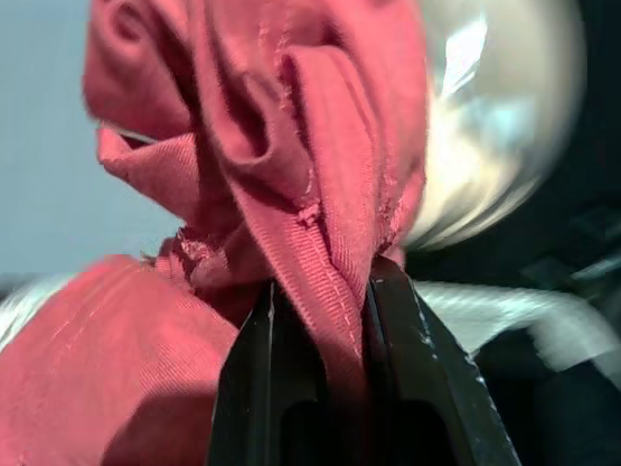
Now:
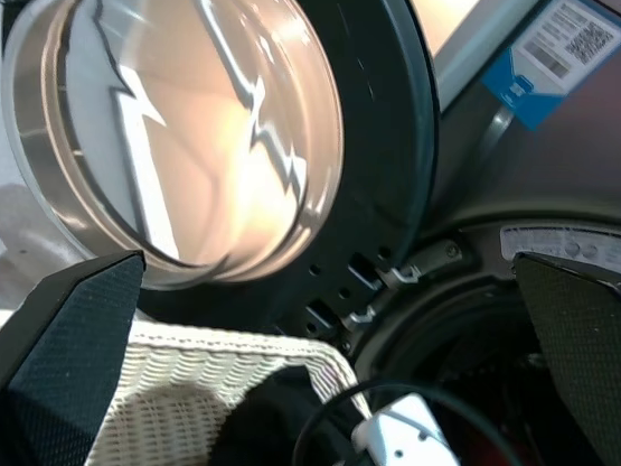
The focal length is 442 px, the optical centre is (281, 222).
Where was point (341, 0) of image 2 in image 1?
out of view
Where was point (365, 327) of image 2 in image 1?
[616, 276]
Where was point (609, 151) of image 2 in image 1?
out of view
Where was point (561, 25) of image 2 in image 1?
out of view
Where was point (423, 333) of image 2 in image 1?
out of view
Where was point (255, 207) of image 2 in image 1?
[474, 157]
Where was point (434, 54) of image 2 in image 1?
out of view
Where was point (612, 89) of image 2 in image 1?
out of view
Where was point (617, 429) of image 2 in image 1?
on the gripper
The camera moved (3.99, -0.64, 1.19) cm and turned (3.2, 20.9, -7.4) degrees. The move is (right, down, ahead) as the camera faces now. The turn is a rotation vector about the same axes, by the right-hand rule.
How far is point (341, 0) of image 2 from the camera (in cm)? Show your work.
Match in image 1: out of view, so can't triangulate
Depth by eye ≈ 26.8 cm
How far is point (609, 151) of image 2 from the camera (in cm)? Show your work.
Match in image 1: out of view, so can't triangulate
Depth by eye ≈ 25.2 cm
